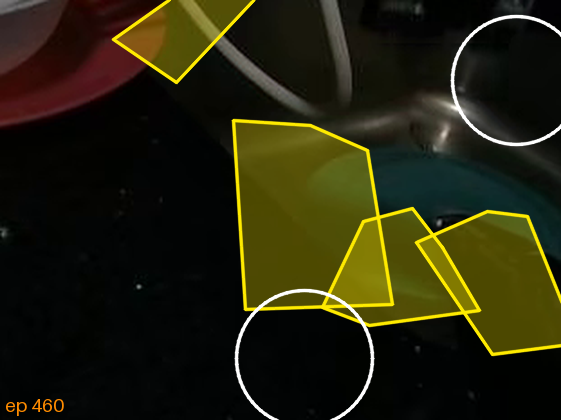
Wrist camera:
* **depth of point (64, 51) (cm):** 31.5
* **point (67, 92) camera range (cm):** 28.5
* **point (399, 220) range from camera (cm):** 54.4
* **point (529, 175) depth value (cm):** 71.7
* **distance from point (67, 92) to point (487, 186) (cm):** 39.4
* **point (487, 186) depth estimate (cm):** 59.5
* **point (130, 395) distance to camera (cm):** 19.8
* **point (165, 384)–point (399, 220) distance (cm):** 36.1
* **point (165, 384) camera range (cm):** 20.3
